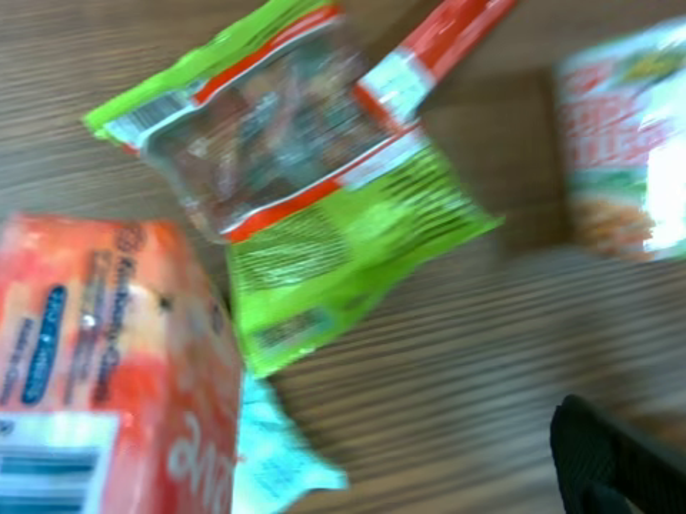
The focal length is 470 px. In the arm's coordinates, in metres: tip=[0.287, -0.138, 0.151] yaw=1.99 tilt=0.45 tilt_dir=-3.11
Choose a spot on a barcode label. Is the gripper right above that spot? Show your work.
Barcode label: at (143, 120)
Going straight down, the gripper lands at: (271, 315)
Error right in the picture ≈ -0.060 m
Error up in the picture ≈ 0.092 m
Picture right, in the arm's axes = (cos(yaw), sin(yaw)) = (cos(1.99), sin(1.99)) = (-0.407, 0.913)
Picture up, in the arm's axes = (-sin(yaw), cos(yaw)) = (-0.913, -0.407)
Move = error right · picture right + error up · picture up = -0.060 · (-0.407, 0.913) + 0.092 · (-0.913, -0.407) = (-0.060, -0.092) m
Goal = tip + move = (0.287, -0.138) + (-0.060, -0.092) = (0.227, -0.230) m
Distance to move = √((-0.060)² + (-0.092)²) = 0.110 m
Lined up (within 0.02 m)? 0.110 ≥ 0.02, so no
